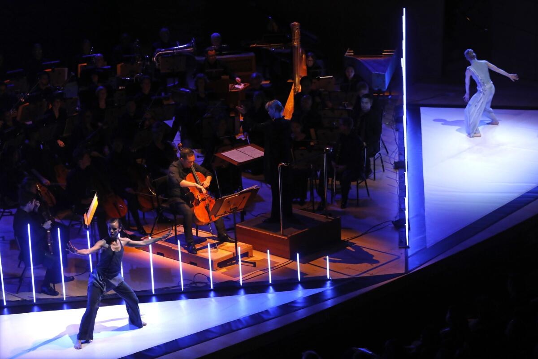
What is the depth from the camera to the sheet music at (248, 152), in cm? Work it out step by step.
Opposite edges: (237, 149), (263, 154)
Real span across the line of sight ≈ 29.1 cm
Span in the image = sqrt((263 - 237)^2 + (154 - 149)^2) = 26 px
Focal length ≈ 1460 px
Distance from the camera = focal length * real span / span in the image = 1460 * 29.1 / 26 = 1634.1 cm
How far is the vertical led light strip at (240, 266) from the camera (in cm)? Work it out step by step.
Opposite edges: (239, 246), (240, 286)
Real span across the line of sight ≈ 37.5 cm
Span in the image = sqrt((240 - 239)^2 + (286 - 246)^2) = 40 px
Distance from the camera = focal length * real span / span in the image = 1460 * 37.5 / 40 = 1368.8 cm
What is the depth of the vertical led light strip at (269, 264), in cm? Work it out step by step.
Opposite edges: (268, 249), (270, 283)
Real span across the line of sight ≈ 32.6 cm
Span in the image = sqrt((270 - 268)^2 + (283 - 249)^2) = 34 px
Distance from the camera = focal length * real span / span in the image = 1460 * 32.6 / 34 = 1399.9 cm
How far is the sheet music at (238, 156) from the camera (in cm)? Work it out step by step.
Opposite edges: (221, 153), (252, 157)
Real span across the line of sight ≈ 32.2 cm
Span in the image = sqrt((252 - 221)^2 + (157 - 153)^2) = 31 px
Distance from the camera = focal length * real span / span in the image = 1460 * 32.2 / 31 = 1516.5 cm
